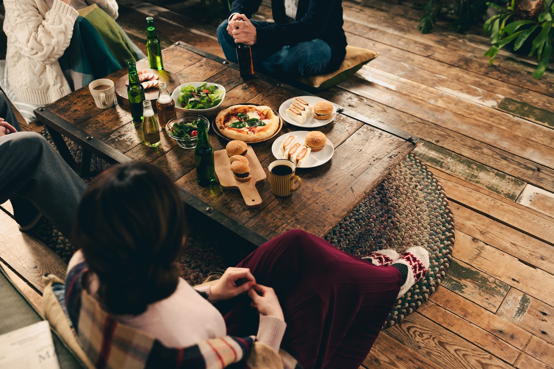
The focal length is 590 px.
Operator: The margherita pizza, length end to end?
Robot: Measured along its longest side, the margherita pizza is about 0.23 m.
Operator: How wide is the green glass beer bottle @ column 204, row 157 from the gripper's point of view?
Robot: The real-world width of the green glass beer bottle @ column 204, row 157 is close to 0.06 m.
Operator: In the real world, how long is the white round plate @ column 313, row 155?
Robot: The true length of the white round plate @ column 313, row 155, not its pixel size, is 0.21 m.
Operator: Which would the camera see as farther away: the olive green floor cushion or the green glass beer bottle @ column 204, row 157?
Robot: Between the olive green floor cushion and the green glass beer bottle @ column 204, row 157, the greater distance from the camera belongs to the olive green floor cushion.
